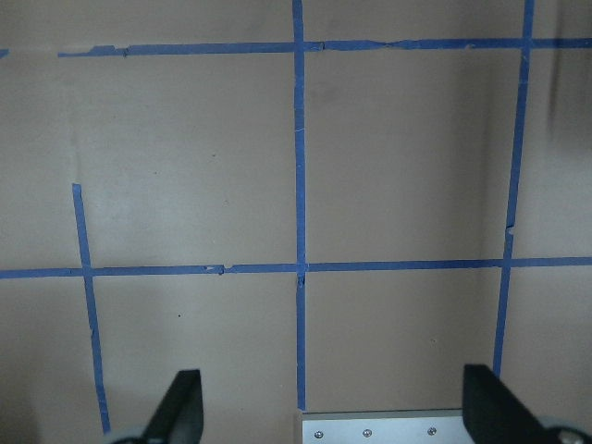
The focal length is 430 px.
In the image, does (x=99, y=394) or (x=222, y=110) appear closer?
(x=222, y=110)

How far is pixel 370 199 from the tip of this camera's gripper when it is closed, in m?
0.340

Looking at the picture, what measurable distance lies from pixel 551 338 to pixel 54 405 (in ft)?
2.032

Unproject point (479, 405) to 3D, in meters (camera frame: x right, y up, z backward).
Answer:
(0.056, -0.056, -0.131)

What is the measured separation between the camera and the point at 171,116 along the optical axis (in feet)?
1.510

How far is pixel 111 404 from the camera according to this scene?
1.754 ft

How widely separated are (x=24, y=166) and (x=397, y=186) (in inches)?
16.18

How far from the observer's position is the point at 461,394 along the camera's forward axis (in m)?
0.537

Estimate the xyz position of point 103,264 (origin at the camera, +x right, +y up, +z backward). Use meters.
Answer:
(-0.224, -0.048, -0.495)

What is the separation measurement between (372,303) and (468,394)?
372mm

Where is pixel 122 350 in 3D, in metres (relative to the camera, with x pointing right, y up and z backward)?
(-0.212, -0.155, -0.519)

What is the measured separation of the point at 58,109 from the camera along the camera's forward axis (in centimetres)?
45.7

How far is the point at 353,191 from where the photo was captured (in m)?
0.480

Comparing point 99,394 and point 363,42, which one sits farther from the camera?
point 99,394

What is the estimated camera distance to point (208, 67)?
450 millimetres

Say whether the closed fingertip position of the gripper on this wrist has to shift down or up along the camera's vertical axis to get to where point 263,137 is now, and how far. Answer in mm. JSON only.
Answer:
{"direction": "up", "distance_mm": 149}

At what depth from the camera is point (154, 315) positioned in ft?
1.671

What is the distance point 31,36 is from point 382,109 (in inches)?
14.67

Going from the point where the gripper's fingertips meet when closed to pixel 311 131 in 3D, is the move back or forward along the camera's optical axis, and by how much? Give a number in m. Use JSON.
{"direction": "forward", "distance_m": 0.306}

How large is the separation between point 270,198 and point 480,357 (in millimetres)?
322

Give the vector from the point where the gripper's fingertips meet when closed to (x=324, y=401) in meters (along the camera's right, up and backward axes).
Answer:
(0.021, -0.167, -0.377)

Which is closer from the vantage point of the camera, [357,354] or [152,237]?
[152,237]

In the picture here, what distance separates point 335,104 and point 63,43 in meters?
0.289

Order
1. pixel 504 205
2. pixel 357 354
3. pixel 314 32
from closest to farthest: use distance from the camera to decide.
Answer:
pixel 314 32 < pixel 504 205 < pixel 357 354

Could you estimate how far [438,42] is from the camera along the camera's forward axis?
44.7 centimetres

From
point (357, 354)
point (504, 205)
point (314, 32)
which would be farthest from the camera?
point (357, 354)

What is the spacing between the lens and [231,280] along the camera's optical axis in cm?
50.1
